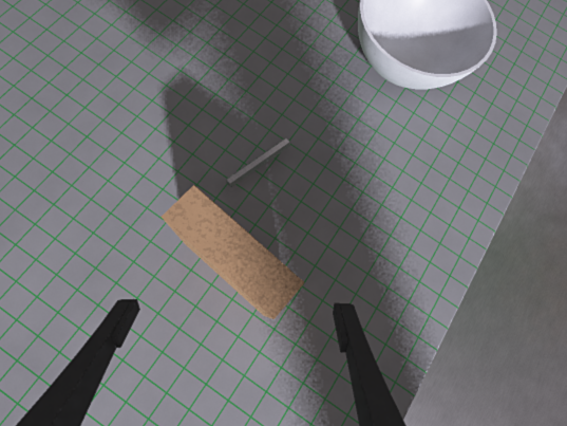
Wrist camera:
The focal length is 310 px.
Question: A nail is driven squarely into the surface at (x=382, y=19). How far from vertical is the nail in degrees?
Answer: 43 deg

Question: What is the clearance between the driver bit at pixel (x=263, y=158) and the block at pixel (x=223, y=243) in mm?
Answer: 36 millimeters

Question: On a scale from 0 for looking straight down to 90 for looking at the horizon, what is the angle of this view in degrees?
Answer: 19 deg

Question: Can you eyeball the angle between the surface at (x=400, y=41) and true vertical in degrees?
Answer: 90 deg

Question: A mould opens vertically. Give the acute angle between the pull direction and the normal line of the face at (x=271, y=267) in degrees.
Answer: 0 deg

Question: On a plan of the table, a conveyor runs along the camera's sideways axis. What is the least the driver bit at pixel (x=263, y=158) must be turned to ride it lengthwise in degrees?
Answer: 40 deg

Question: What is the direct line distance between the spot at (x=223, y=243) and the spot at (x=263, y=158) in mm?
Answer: 124 millimeters

